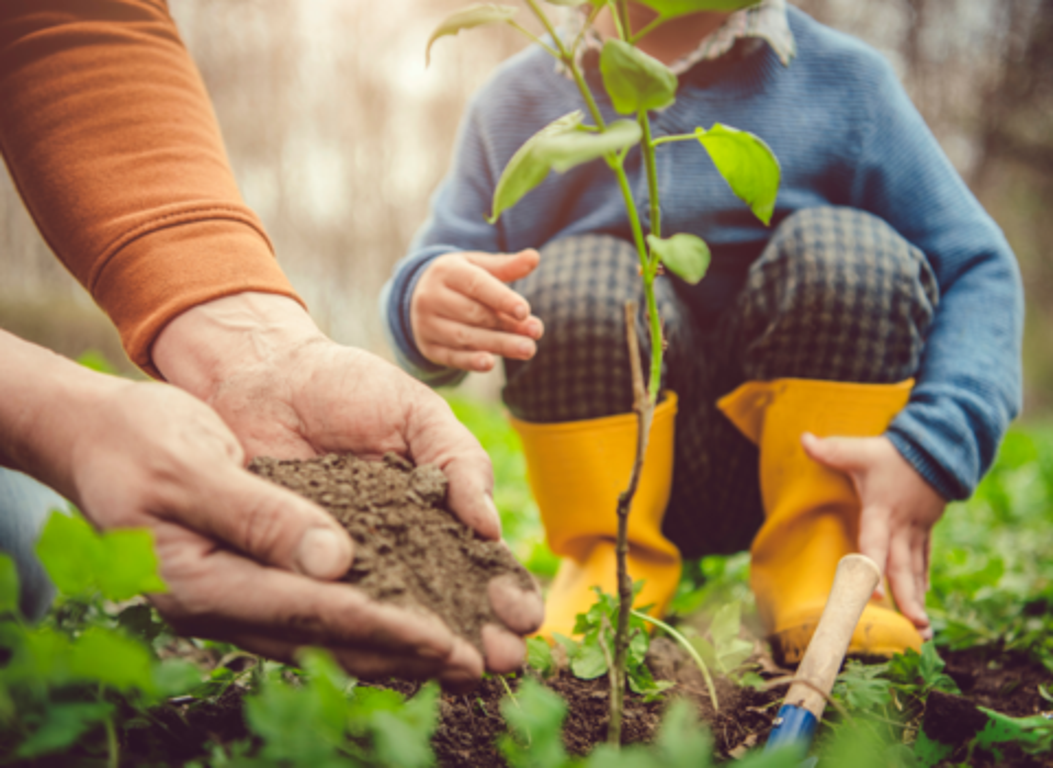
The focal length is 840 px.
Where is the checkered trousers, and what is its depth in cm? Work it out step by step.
Location: (760, 336)
Edge pixels: (505, 402), (935, 292)
Apparent size = sqrt((935 - 505)^2 + (402 - 292)^2) = 444 px
Physical size ≈ 28.3 cm
Distance = focal length * physical size / apparent size = 840 * 28.3 / 444 = 53.5 cm
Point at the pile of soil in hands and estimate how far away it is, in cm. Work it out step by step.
Location: (404, 536)
Edge pixels: (255, 459), (499, 619)
Apparent size = sqrt((499 - 255)^2 + (619 - 459)^2) = 292 px
Physical size ≈ 11.7 cm
Distance = focal length * physical size / apparent size = 840 * 11.7 / 292 = 33.7 cm
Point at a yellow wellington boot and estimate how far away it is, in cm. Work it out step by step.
Location: (812, 507)
Edge pixels: (799, 659), (801, 380)
Apparent size = sqrt((801 - 799)^2 + (659 - 380)^2) = 279 px
Physical size ≈ 17.0 cm
Distance = focal length * physical size / apparent size = 840 * 17.0 / 279 = 51.2 cm
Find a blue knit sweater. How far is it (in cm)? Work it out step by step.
Location: (821, 167)
Edge pixels: (461, 128), (1018, 290)
Apparent size = sqrt((1018 - 461)^2 + (290 - 128)^2) = 580 px
Physical size ≈ 39.4 cm
Distance = focal length * physical size / apparent size = 840 * 39.4 / 580 = 57.1 cm
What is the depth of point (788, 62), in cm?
57.5
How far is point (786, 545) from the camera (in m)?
0.516
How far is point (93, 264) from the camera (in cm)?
42.5
